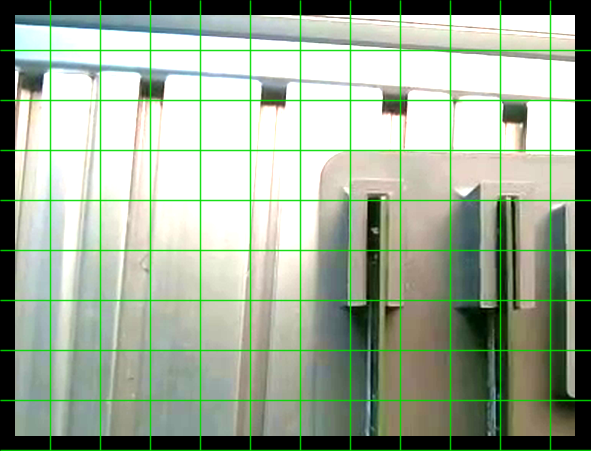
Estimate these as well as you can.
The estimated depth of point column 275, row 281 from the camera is 194 mm.
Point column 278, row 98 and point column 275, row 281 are 62 mm apart.
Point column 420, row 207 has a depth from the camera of 188 mm.
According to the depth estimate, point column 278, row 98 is 207 mm from the camera.
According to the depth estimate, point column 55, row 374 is 197 mm from the camera.
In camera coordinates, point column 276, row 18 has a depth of 208 mm.
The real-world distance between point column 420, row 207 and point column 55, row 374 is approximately 128 mm.
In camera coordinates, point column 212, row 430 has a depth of 190 mm.
